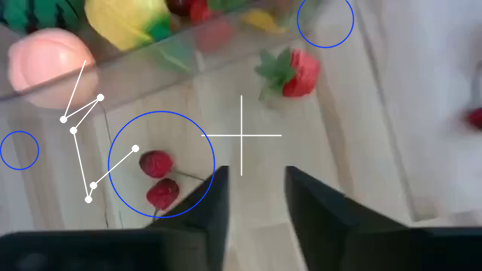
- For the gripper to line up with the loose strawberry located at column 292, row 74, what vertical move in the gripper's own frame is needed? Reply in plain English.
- Viewed through the wrist-mounted camera, the loose strawberry located at column 292, row 74 is displaced vertically from the gripper's boresight by 35 mm up.
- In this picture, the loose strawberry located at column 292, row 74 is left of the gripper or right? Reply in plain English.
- Relative to my fingers, the loose strawberry located at column 292, row 74 is on my right.
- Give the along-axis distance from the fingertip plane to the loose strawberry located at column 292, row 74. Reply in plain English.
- The forward distance from the fingertips along the approach axis to the loose strawberry located at column 292, row 74 is 81 mm.
